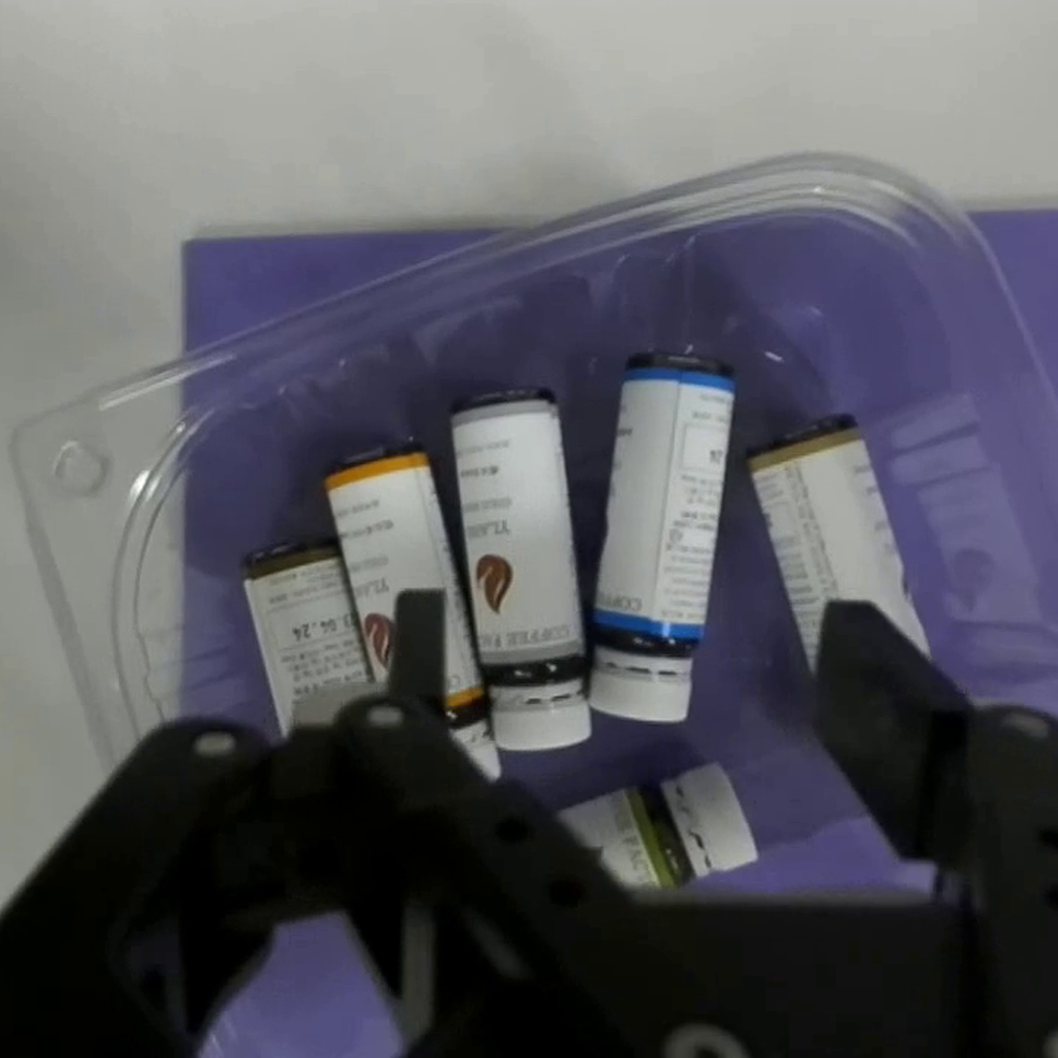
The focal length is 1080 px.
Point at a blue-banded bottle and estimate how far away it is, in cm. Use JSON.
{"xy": [664, 498], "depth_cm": 22.6}
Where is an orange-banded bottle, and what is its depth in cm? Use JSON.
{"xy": [388, 545], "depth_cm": 23.2}
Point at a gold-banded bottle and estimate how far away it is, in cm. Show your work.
Pixel: (825, 516)
Edges: (779, 568), (891, 532)
Size in pixels = √((891 − 779)² + (568 − 532)²) = 118 px
True size ≈ 2.3 cm
Distance = focal length × true size ÷ size in pixels = 1080 × 2.3 ÷ 118 = 21.1 cm
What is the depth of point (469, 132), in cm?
25.8
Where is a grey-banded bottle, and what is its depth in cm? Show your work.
Pixel: (526, 485)
Edges: (499, 394), (542, 752)
Size in pixels = √((542 − 499)² + (752 − 394)²) = 361 px
True size ≈ 7.8 cm
Distance = focal length × true size ÷ size in pixels = 1080 × 7.8 ÷ 361 = 23.3 cm
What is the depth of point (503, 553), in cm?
23.0
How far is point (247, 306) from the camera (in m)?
0.266
